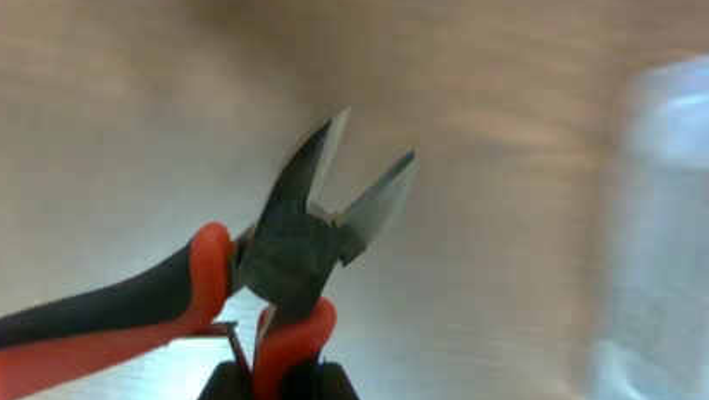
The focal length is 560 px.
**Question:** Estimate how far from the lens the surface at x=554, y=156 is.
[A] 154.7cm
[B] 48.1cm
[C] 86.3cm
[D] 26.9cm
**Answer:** [D] 26.9cm

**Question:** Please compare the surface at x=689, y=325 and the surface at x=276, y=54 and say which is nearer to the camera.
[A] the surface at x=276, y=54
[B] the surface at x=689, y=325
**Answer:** [A] the surface at x=276, y=54

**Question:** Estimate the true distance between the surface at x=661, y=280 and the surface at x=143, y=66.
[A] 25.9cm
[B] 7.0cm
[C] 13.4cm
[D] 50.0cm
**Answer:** [A] 25.9cm

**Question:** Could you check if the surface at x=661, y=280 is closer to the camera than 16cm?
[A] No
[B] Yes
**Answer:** [A] No

